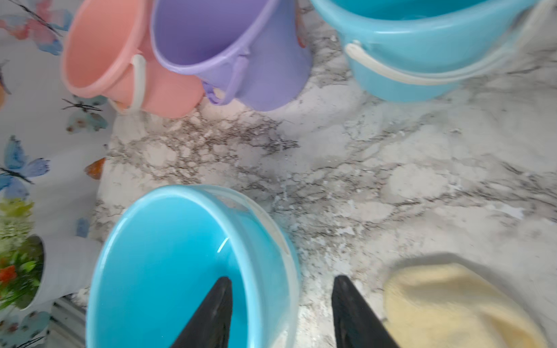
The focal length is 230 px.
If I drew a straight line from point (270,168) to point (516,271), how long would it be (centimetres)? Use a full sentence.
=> Between point (270,168) and point (516,271), the distance is 32.0 centimetres.
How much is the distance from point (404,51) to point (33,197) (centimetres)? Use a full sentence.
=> Measured in 3D, the distance from point (404,51) to point (33,197) is 77.6 centimetres.
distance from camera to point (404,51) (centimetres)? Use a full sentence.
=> The camera's distance to point (404,51) comes out to 18.3 centimetres.
